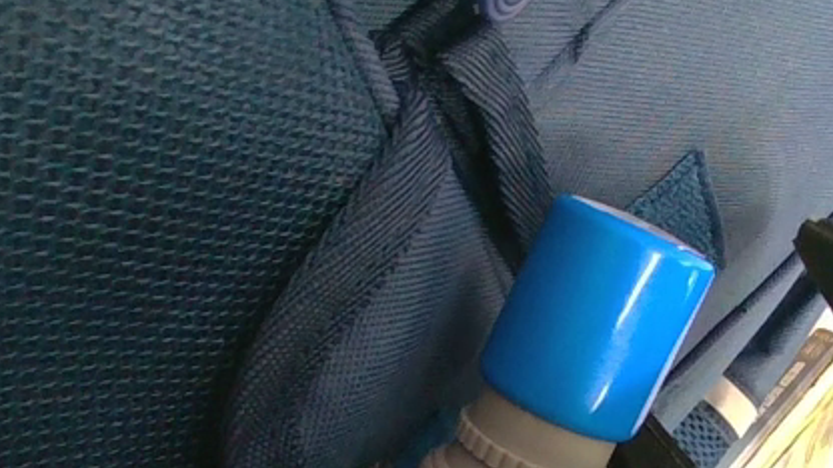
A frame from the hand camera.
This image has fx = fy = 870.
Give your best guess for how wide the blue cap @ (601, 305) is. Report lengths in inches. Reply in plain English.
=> For the blue cap @ (601, 305), the width is 1.1 in.
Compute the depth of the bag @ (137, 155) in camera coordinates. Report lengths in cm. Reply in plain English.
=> In camera coordinates, the bag @ (137, 155) has a depth of 8.8 cm.
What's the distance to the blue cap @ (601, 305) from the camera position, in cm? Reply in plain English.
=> The blue cap @ (601, 305) sits 12.5 cm from the camera.
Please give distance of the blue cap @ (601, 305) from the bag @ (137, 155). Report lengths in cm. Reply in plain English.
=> The Euclidean distance from the blue cap @ (601, 305) to the bag @ (137, 155) measures 6.4 cm.
